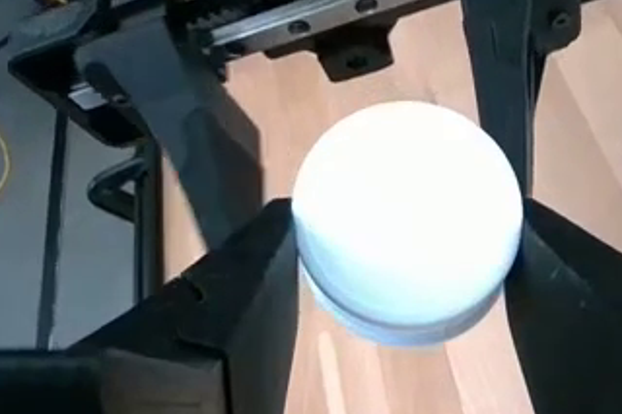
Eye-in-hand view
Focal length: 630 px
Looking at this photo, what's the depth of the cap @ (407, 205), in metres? I'd estimate 0.084 m.
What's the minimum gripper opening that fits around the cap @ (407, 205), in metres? Just about 0.034 m.
